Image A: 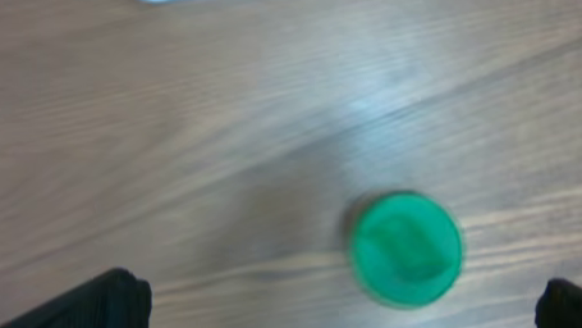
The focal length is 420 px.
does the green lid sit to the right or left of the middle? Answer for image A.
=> right
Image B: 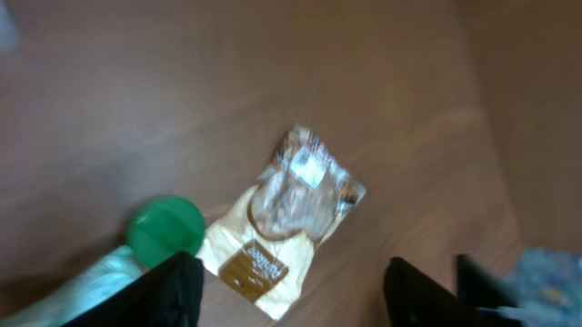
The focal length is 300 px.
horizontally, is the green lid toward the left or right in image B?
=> left
